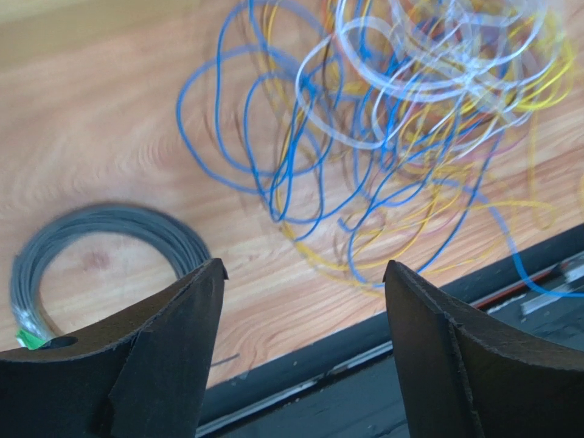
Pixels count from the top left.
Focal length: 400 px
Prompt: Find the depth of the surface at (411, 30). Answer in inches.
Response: About 11.2 inches.

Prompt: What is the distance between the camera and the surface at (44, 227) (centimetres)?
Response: About 24.3 centimetres.

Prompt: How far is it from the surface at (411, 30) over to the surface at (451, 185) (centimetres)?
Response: About 12.1 centimetres.

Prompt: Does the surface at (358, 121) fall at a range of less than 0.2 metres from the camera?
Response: No.

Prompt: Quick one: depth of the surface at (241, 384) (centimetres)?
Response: About 30.3 centimetres.

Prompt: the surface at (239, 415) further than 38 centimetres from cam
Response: No.

